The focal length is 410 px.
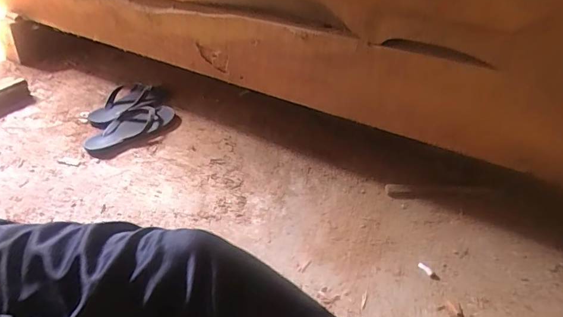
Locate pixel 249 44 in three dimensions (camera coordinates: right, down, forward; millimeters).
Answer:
(-71, -253, 906)

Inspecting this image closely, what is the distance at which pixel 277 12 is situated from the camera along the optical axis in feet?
3.060

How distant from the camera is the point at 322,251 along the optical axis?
0.735 metres

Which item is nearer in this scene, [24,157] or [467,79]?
[467,79]

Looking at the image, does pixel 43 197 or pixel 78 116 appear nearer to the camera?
pixel 43 197

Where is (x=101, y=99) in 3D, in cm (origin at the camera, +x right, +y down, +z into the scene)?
(-53.9, -17.7, 124.2)

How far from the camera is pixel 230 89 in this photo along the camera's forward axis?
1167 millimetres

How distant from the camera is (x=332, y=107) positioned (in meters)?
0.870

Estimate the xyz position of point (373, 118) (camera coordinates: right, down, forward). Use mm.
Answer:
(196, -86, 867)

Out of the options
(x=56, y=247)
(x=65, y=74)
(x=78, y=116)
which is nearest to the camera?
(x=56, y=247)

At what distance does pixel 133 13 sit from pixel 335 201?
72.7 centimetres

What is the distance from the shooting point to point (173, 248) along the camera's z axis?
0.360 m

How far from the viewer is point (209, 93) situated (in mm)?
1232

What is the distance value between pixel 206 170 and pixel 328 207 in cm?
29.5

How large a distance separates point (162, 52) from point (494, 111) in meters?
0.807

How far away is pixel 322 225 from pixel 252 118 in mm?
483

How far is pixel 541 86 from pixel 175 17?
80.7cm

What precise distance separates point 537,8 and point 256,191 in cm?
60.9

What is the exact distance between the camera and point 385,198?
2.863ft

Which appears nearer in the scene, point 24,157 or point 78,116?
point 24,157

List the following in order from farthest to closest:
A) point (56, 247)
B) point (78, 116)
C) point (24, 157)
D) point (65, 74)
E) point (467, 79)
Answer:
point (65, 74) > point (78, 116) > point (24, 157) > point (467, 79) > point (56, 247)

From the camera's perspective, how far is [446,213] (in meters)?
0.837

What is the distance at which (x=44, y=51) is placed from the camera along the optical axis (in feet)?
4.886
